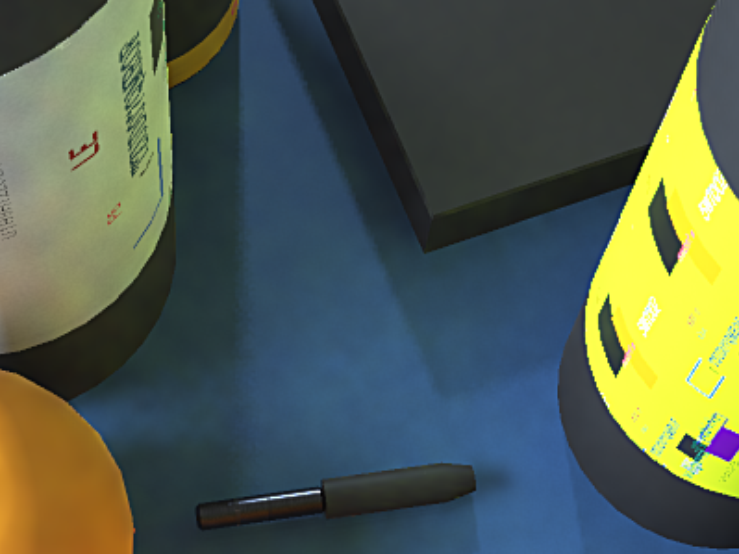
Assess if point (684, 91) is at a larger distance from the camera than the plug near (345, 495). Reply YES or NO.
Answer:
NO
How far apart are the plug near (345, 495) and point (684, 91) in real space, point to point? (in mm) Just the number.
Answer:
146
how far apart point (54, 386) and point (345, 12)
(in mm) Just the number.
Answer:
120
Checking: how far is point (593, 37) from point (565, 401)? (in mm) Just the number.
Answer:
95
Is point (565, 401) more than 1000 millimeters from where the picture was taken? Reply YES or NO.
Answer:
NO
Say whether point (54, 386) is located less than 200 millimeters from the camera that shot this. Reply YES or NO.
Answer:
NO
